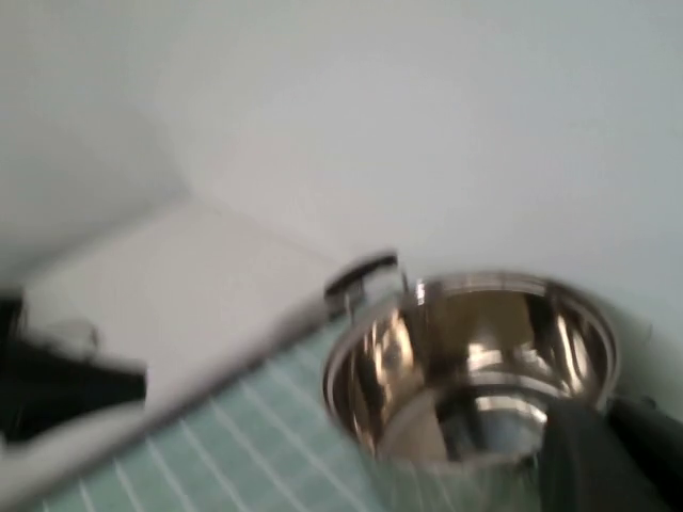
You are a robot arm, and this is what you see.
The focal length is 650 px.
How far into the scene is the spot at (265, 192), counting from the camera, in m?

About 0.942 meters

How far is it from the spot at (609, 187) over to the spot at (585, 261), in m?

About 0.083 meters

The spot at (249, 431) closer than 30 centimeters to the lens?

Nope

